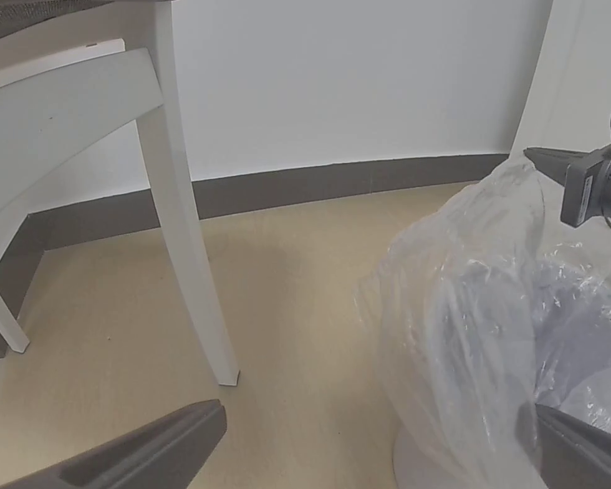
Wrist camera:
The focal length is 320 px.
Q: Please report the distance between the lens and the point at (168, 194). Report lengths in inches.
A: About 9.8in.
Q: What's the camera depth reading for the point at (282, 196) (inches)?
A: About 29.8in.
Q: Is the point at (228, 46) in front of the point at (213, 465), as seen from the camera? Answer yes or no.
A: No.
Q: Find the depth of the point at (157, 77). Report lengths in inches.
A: About 7.7in.
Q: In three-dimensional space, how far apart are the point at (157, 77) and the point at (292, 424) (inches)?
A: About 14.9in.
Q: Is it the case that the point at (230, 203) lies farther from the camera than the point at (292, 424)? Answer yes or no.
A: Yes.
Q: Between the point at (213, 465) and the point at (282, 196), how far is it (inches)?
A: About 22.3in.
